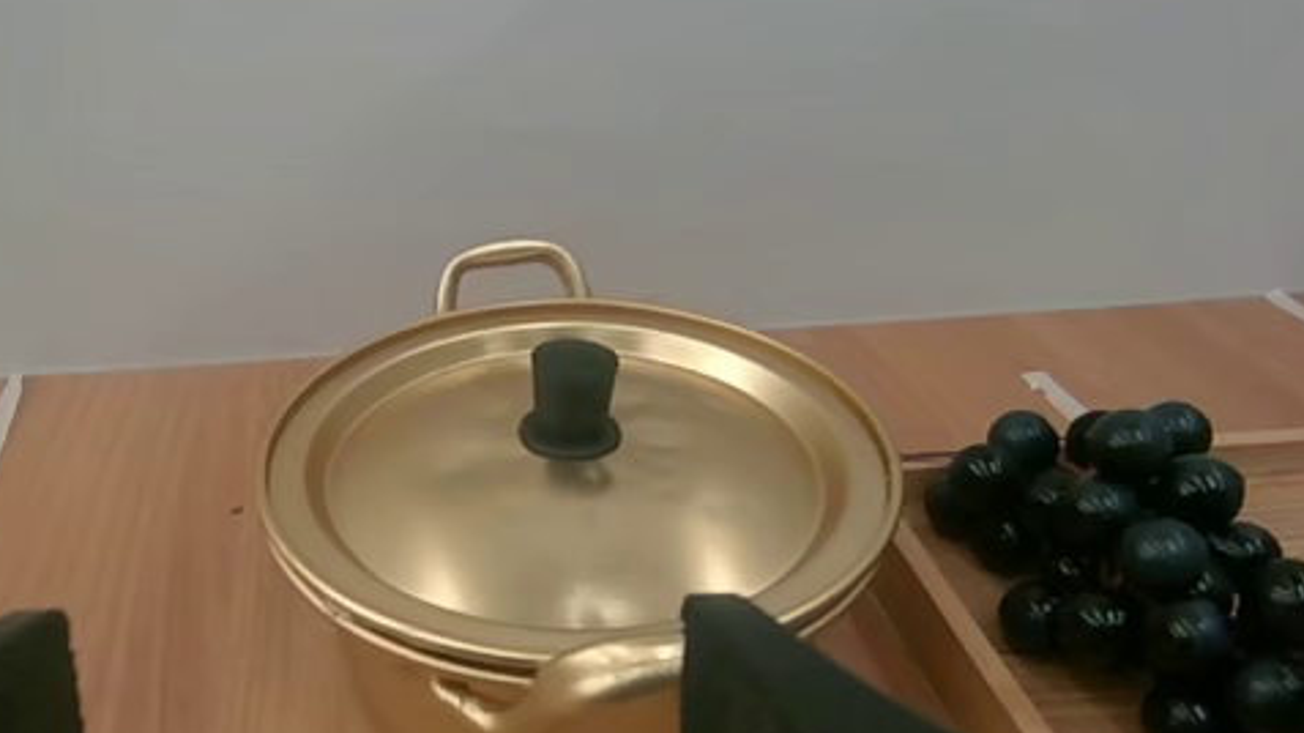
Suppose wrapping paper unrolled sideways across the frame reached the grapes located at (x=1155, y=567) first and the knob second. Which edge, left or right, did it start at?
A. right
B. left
A.
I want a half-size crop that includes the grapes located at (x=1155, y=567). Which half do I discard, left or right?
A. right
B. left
B.
